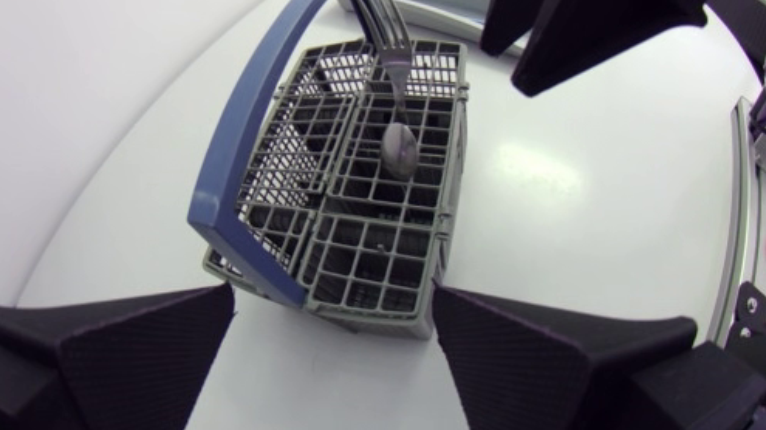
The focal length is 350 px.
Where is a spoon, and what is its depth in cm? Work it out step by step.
Position in the image: (400, 150)
Endpoints: (400, 122), (400, 180)
Size in pixels = 180 - 122 = 58 px
Physical size ≈ 3.5 cm
Depth = focal length * physical size / size in pixels = 350 * 3.5 / 58 = 21.1 cm
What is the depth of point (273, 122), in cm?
26.7
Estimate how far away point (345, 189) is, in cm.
22.2
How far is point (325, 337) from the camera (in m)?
0.30
